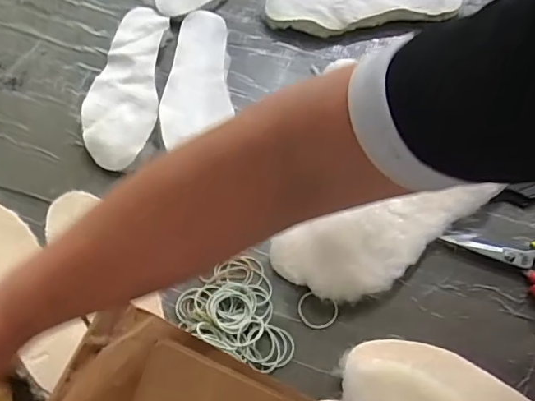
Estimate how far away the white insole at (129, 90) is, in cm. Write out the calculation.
Edges: (166, 17), (96, 164)
True size ≈ 21.4 cm
Size in the image = √((166 - 96)² + (164 - 17)²) = 163 px
Focal length ≈ 480 px
Depth = focal length · true size / size in the image = 480 · 21.4 / 163 = 63.0 cm
